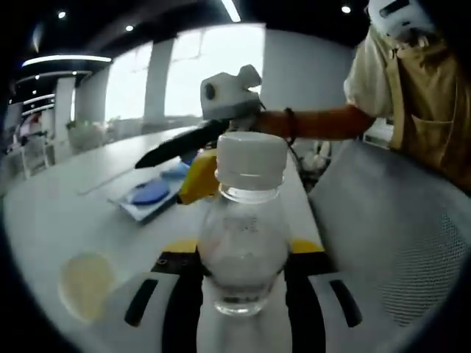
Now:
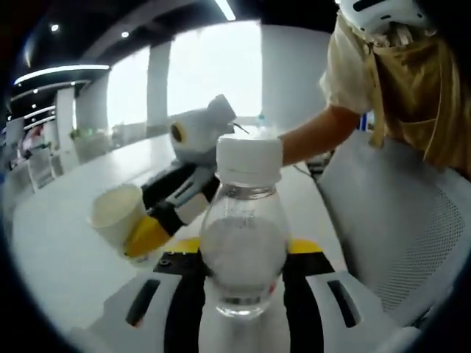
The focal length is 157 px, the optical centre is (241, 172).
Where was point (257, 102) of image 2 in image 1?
hidden
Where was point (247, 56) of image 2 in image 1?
[248, 59]
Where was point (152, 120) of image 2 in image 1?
[148, 118]
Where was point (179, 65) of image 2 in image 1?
[180, 63]
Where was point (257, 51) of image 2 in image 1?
[259, 55]
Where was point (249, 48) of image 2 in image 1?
[251, 52]
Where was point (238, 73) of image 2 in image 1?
hidden
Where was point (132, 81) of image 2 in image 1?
[132, 77]
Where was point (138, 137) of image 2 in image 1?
[133, 133]
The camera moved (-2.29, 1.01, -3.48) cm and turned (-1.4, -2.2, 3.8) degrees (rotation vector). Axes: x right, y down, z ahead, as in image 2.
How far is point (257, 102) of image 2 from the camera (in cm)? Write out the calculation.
Same point in image 1: hidden, so can't triangulate
Depth by eye ≈ 226.6 cm
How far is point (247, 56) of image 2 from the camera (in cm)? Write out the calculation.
Same point in image 1: (248, 59)
Lens distortion: too large to triangulate
Depth by eye ≈ 199.7 cm
